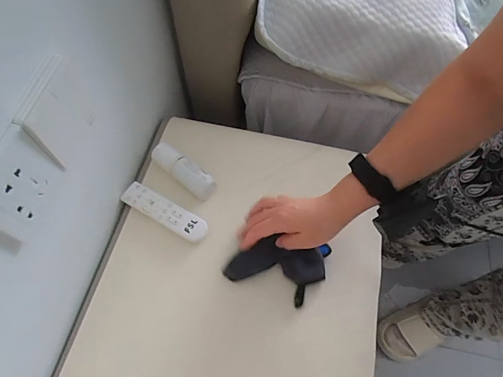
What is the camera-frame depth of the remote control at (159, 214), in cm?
54.6
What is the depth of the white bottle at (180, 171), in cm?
56.3
